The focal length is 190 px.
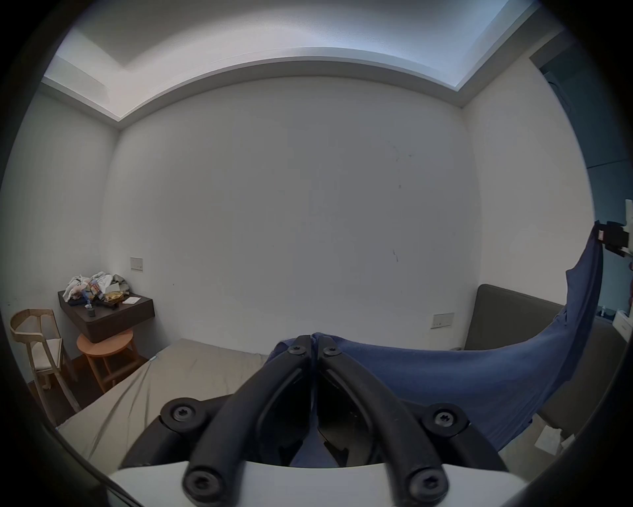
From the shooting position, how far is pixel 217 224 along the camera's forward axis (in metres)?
0.991

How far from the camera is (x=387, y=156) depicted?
957 mm

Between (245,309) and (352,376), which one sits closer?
(352,376)

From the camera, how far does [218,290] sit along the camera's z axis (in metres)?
1.005

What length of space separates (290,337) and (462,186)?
1447mm

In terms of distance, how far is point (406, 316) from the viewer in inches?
38.80

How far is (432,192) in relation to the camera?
0.957 m

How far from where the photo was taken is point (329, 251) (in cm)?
98.4

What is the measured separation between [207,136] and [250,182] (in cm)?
53.6

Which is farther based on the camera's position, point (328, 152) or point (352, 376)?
point (328, 152)

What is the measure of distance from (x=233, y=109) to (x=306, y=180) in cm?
79.0

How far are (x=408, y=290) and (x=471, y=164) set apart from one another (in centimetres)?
102.8

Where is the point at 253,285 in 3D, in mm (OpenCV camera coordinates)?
(-353, 170, 998)

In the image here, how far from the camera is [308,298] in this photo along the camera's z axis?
99.4 cm

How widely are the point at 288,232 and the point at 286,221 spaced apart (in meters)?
0.059

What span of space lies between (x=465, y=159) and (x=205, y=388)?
81.73 inches

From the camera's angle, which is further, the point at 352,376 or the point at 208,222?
the point at 208,222

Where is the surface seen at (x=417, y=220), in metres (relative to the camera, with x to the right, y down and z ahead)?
(0.577, -0.194, 0.966)

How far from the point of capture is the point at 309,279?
99.1 cm

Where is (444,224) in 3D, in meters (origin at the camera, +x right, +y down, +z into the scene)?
(0.773, -0.179, 0.961)

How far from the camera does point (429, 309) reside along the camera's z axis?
0.981m
